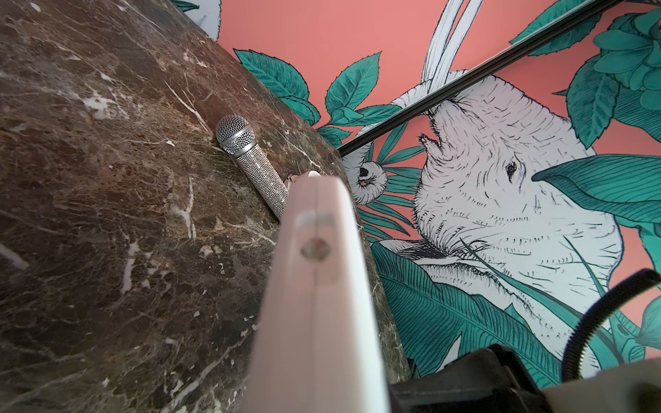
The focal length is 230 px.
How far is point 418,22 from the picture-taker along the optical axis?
57.8cm

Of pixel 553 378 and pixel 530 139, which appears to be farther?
pixel 530 139

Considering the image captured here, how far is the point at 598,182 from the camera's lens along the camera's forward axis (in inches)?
23.56

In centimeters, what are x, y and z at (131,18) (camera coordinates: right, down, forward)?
(-23.4, -20.6, 28.2)

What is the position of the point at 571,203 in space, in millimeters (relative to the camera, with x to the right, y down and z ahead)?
(662, 11, 617)

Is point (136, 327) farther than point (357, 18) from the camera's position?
No

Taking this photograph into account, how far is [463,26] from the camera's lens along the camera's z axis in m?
0.627

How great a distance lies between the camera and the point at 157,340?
18.6cm

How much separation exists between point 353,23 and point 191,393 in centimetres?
65.1

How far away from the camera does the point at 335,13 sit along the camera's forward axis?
19.71 inches

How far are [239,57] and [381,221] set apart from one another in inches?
25.35

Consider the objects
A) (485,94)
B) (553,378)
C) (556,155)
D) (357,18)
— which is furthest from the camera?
(485,94)

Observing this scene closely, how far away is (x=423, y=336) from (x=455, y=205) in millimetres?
400

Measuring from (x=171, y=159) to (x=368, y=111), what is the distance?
68.9cm

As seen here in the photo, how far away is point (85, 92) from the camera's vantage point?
0.208 meters

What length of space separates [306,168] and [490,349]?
47.6 centimetres

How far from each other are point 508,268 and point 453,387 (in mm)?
707

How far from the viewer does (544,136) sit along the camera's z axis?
0.670 metres

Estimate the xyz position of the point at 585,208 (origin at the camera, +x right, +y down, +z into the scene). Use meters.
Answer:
(0.681, 0.024, 0.602)

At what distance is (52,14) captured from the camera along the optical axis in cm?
20.9

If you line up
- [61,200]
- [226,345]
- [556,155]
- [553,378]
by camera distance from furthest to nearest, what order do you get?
[556,155] > [553,378] > [226,345] > [61,200]

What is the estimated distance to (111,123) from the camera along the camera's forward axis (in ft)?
0.714

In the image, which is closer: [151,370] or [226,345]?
[151,370]
